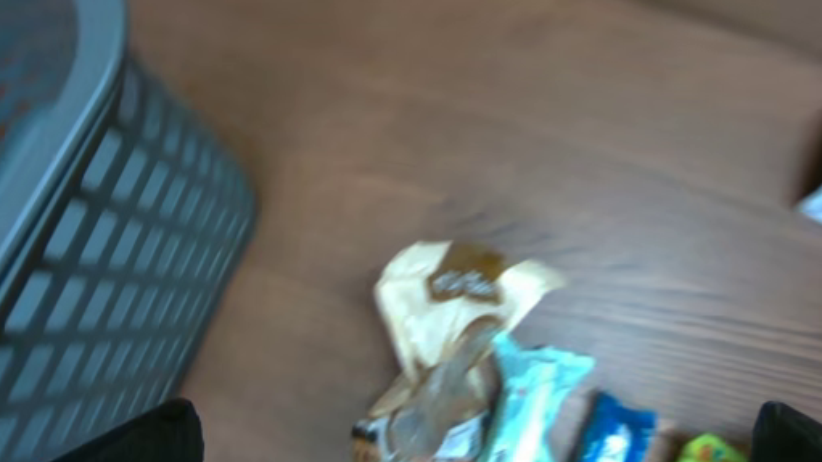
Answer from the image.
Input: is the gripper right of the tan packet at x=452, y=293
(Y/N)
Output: Y.
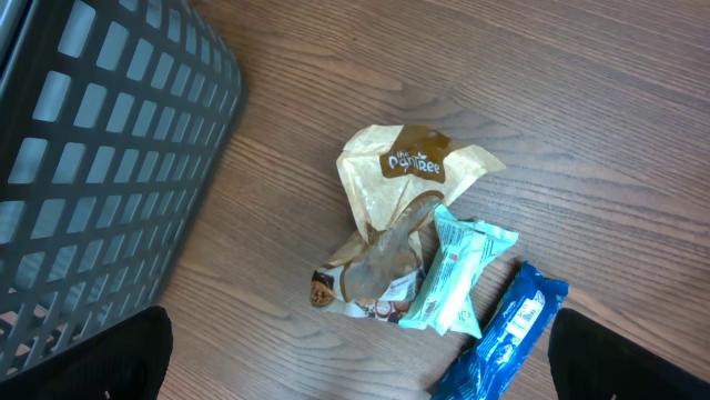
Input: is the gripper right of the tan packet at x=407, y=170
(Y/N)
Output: N.
